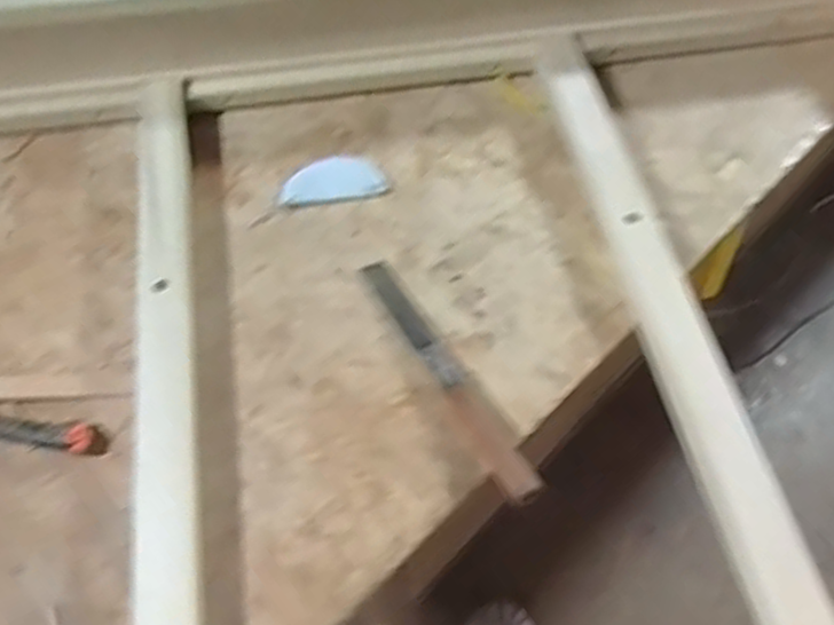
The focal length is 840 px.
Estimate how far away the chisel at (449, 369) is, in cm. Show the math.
Endpoints: (366, 265), (531, 497)
True size ~ 26.1 cm
Size in pixels = sqrt((531 - 366)**2 + (497 - 265)**2) = 285 px
Depth = focal length * true size / size in pixels = 840 * 26.1 / 285 = 76.9 cm
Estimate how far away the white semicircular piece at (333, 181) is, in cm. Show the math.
Endpoints: (277, 198), (389, 182)
True size ~ 12.4 cm
Size in pixels = sqrt((389 - 277)**2 + (198 - 182)**2) = 113 px
Depth = focal length * true size / size in pixels = 840 * 12.4 / 113 = 92.2 cm
